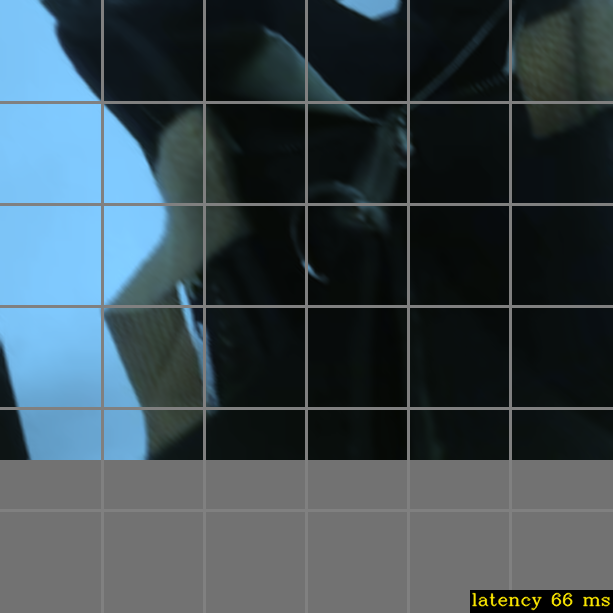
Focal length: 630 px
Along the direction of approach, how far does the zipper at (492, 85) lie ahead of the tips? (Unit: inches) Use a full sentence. The zipper at (492, 85) lies ahead of the gripper tips, along the gripper axis, by 1 in.
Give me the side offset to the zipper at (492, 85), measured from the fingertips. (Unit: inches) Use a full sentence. With respect to the gripper tips, the lateral displacement of the zipper at (492, 85) is 1 in right.
